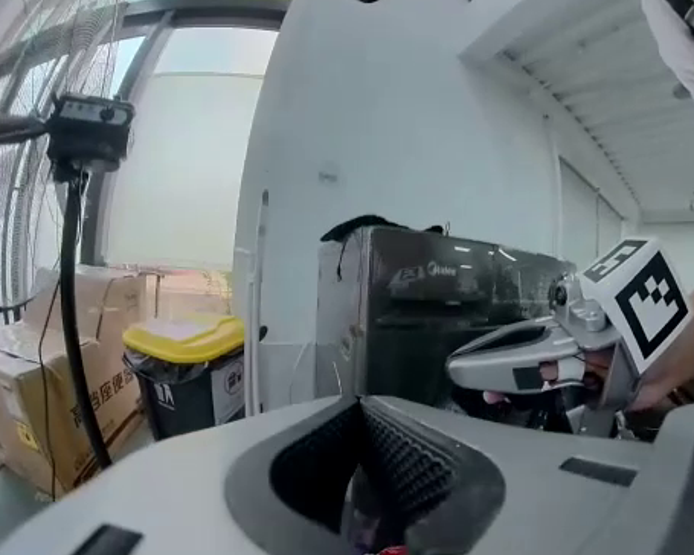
distance from the surface at column 411, row 180 to the yellow-lidded bin seen at column 191, row 351 is roughly 117cm
A string stretched from the surface at column 333, row 104 to the surface at column 162, row 388 would measure 136cm.
In this image, the depth of the surface at column 253, row 180 is roughly 91cm.
The yellow-lidded bin seen at column 191, row 351 has a depth from the camera of 56cm.
The estimated depth of the surface at column 298, row 371 from the camera is 80cm.
